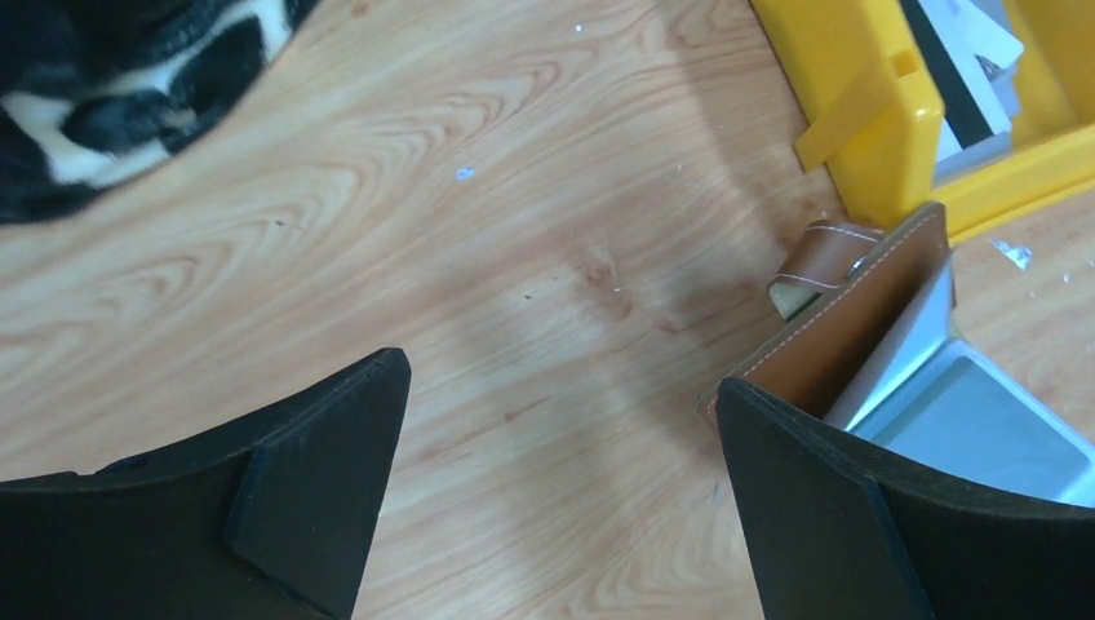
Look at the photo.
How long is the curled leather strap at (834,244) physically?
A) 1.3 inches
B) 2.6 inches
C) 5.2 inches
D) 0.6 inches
A
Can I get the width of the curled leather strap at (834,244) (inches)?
0.7 inches.
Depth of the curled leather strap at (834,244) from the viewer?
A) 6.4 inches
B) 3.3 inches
A
